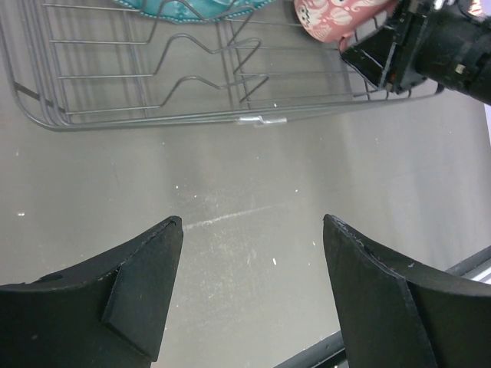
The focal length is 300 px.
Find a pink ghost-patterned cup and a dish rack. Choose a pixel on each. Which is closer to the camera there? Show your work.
Pink ghost-patterned cup: at (331, 21), depth ≈ 33.4 cm
Dish rack: at (111, 67), depth ≈ 27.4 cm
Compare the depths: 27.4 < 33.4
Answer: dish rack
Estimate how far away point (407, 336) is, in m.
0.066
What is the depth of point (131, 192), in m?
0.277
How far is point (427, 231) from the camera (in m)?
0.489
